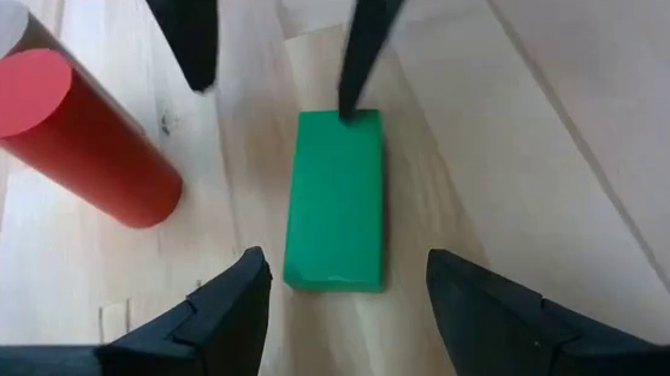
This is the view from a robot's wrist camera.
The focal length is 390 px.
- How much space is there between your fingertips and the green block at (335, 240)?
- 0.011m
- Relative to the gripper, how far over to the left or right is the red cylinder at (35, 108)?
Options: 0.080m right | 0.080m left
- 0.080m left
